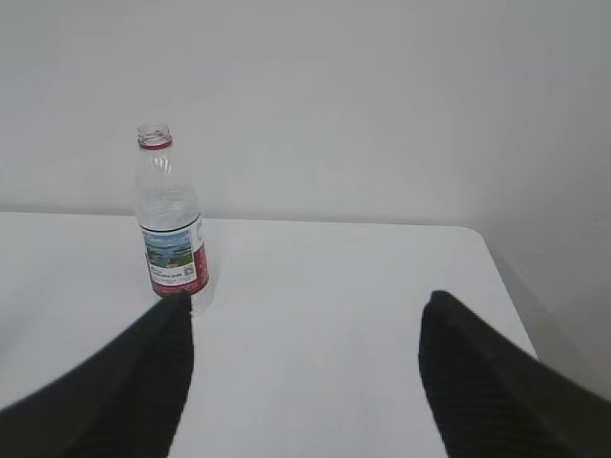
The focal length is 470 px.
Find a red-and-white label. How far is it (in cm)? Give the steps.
Location: (175, 252)
Opposite edges: (148, 261), (204, 253)
Size in the image = √((204 - 148)² + (261 - 253)²) = 57 px
Real size ≈ 5.8 cm
Depth = focal length × real size / size in the image = 470 × 5.8 / 57 = 47.8 cm
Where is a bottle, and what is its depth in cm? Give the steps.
Location: (168, 214)
Opposite edges: (140, 225), (201, 213)
Size in the image = √((201 - 140)² + (225 - 213)²) = 62 px
Real size ≈ 6.0 cm
Depth = focal length × real size / size in the image = 470 × 6.0 / 62 = 45.5 cm
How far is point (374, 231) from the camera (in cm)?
68.7
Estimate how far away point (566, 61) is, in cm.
57.5
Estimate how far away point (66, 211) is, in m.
0.752
